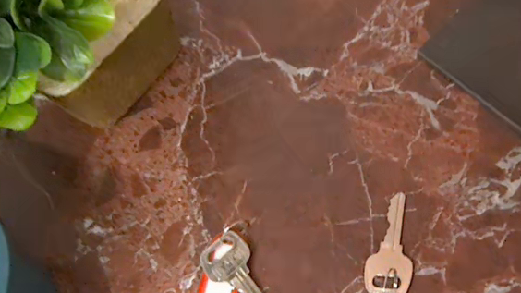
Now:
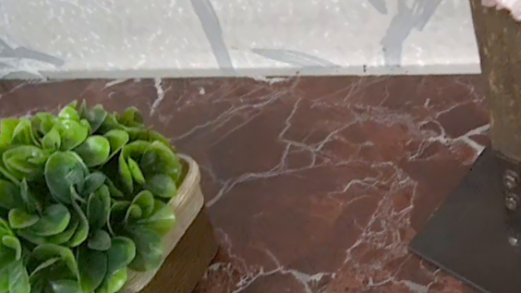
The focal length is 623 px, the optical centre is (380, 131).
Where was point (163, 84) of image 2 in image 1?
out of view
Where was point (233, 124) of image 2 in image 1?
out of view
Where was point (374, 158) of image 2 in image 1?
out of view
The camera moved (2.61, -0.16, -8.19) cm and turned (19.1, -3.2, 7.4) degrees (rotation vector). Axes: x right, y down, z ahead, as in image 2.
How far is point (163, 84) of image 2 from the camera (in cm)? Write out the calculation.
In image 1: out of view, so can't triangulate
Depth ≈ 69.2 cm
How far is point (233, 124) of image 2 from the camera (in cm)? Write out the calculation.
In image 1: out of view, so can't triangulate
Depth ≈ 61.0 cm
